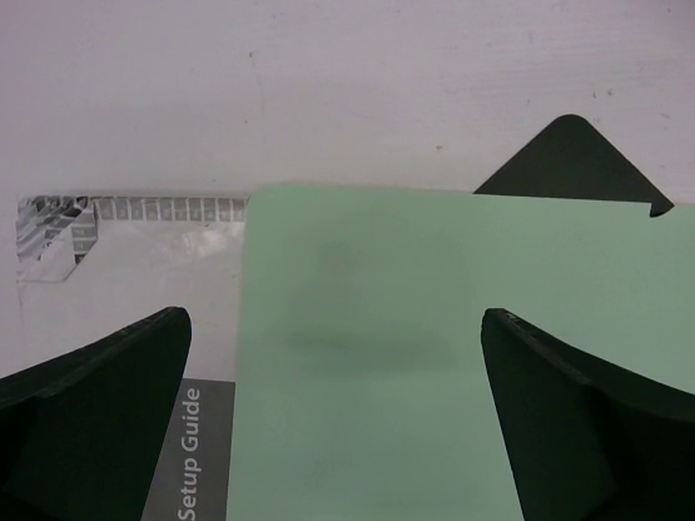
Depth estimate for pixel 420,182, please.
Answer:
The depth is 10.5 in.
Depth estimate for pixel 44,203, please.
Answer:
The depth is 10.3 in.
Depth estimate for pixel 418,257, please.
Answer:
The depth is 9.8 in.
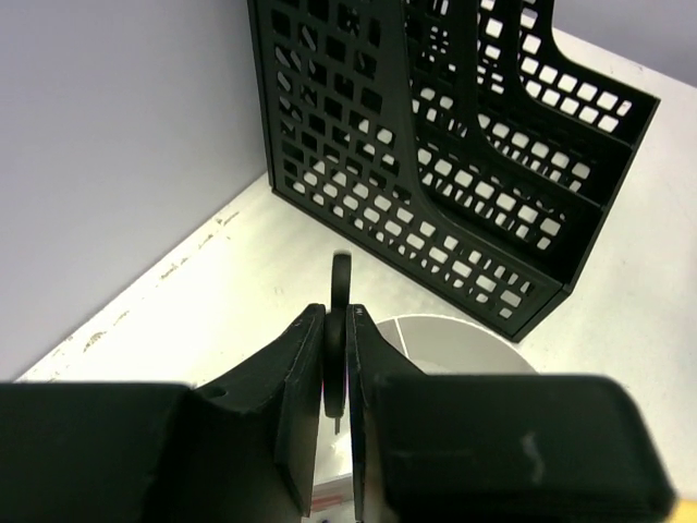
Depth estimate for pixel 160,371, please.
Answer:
The depth is 12.1 in.
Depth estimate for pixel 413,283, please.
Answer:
The depth is 14.2 in.
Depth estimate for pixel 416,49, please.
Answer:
The depth is 12.2 in.
